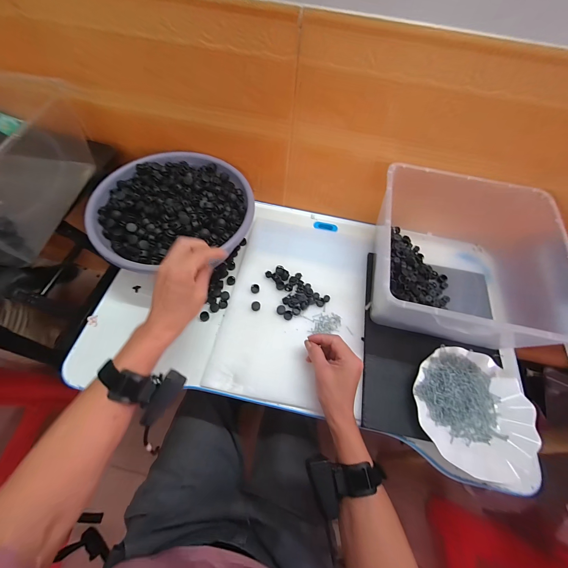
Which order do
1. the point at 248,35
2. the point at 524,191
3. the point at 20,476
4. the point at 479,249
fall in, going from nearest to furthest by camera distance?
the point at 20,476, the point at 248,35, the point at 524,191, the point at 479,249

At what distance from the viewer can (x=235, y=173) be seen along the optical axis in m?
0.56

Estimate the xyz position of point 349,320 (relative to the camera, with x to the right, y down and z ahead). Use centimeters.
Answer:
(12.4, 6.9, 51.0)

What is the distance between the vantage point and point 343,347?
0.41 meters

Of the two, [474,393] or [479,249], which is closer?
[474,393]

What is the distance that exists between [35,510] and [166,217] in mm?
399

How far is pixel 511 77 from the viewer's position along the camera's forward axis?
368 mm

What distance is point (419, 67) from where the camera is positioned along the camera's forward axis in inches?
15.05

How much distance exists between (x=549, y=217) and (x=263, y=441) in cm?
68.7

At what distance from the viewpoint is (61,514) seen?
0.904ft

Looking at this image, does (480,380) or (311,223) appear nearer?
(480,380)

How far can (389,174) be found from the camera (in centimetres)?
49.7

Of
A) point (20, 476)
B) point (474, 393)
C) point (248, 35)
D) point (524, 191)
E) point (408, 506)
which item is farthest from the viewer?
point (408, 506)

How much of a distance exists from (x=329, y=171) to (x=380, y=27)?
0.781 feet

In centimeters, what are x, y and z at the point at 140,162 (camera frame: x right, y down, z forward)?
(-28.2, -23.9, 52.6)

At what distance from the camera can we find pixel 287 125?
497 mm

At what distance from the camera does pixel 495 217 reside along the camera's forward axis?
564 millimetres

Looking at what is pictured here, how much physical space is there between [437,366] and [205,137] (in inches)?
27.24

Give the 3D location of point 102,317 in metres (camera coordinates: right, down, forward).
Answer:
(-0.341, 0.062, 0.501)

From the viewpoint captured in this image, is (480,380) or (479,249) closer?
(480,380)

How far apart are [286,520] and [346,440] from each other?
0.19 metres

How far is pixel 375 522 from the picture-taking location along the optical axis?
32.7 centimetres

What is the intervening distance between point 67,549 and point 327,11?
139.9 centimetres
